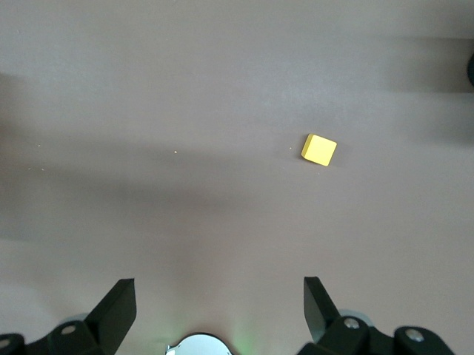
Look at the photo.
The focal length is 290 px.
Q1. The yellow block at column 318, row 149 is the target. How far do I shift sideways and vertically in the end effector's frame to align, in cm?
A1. Aligning the claw with the yellow block at column 318, row 149 in the gripper frame takes 17.1 centimeters to the right and 7.0 centimeters up.

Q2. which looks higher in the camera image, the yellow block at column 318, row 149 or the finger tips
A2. The yellow block at column 318, row 149 is higher in the camera image.

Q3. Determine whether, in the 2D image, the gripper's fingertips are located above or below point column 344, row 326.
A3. The gripper's fingertips appear above point column 344, row 326 in the 2D image.

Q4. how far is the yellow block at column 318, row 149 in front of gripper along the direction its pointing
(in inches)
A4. It's 16.0 inches.

